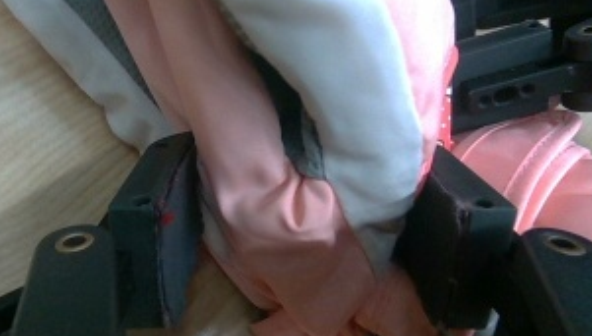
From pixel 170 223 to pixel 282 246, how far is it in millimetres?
22

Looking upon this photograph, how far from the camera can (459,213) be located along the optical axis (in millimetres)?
72

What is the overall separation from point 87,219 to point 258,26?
6.9cm

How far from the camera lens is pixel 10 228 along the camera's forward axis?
9.2cm

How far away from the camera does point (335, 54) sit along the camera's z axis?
0.065 m

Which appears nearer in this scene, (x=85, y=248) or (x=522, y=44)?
(x=85, y=248)

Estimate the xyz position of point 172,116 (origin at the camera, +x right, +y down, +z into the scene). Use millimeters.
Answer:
(-27, -11, 92)

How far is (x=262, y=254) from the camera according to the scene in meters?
0.083

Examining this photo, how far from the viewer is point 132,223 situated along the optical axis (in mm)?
66

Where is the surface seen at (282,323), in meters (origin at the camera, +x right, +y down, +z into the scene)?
(-0.004, 0.040, 0.112)

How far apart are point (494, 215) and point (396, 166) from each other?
0.017 meters

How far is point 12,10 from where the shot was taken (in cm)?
10.0

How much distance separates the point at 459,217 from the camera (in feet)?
0.237

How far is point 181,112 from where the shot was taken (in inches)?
3.47

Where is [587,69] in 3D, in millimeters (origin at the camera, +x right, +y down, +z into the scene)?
(61, -21, 96)

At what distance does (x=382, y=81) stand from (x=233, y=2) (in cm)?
2.6

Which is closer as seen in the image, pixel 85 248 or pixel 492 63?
pixel 85 248

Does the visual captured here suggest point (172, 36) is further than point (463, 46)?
No

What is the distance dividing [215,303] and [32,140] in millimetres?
63

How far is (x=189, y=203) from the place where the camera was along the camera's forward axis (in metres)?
0.085

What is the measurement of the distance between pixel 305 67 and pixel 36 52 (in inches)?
3.32
